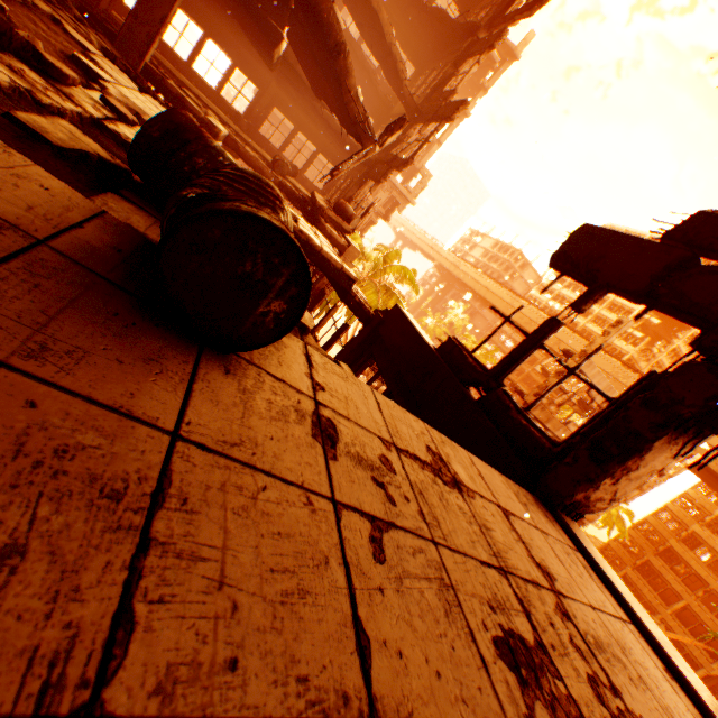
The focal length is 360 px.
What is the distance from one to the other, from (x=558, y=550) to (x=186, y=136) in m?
3.85

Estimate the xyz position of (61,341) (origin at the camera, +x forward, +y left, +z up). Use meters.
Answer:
(0.90, 0.75, 0.04)

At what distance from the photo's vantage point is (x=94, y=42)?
5652 millimetres

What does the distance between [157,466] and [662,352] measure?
72106 millimetres

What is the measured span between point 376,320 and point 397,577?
6.87 metres

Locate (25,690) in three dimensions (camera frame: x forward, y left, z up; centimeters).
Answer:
(46, 43, -43)

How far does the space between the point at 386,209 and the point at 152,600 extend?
4133 centimetres

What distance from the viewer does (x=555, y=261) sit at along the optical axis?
5.22 meters

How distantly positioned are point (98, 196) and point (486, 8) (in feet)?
69.3

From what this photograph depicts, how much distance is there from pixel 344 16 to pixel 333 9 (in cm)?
3207

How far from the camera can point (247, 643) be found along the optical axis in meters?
0.69

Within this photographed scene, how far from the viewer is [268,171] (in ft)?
41.8

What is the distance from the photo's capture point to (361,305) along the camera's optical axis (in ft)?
25.3

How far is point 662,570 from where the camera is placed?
1633 inches

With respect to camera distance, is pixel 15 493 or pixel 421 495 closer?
pixel 15 493

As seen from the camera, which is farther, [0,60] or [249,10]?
[249,10]

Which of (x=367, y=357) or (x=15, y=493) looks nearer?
(x=15, y=493)

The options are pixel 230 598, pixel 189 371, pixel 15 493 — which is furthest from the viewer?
pixel 189 371

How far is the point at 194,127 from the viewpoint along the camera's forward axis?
2283mm

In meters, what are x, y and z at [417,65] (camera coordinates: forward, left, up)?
(17.81, -2.92, 14.56)

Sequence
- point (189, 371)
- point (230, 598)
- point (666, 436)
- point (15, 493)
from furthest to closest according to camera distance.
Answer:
point (666, 436)
point (189, 371)
point (230, 598)
point (15, 493)

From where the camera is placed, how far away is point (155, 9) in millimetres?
8055

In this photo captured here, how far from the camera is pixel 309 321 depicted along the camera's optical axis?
284 centimetres
